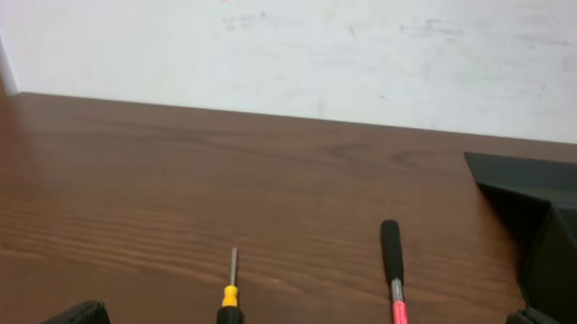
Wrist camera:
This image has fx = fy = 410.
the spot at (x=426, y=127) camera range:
0.596 meters
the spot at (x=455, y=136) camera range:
0.583 meters
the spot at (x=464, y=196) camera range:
0.447 meters
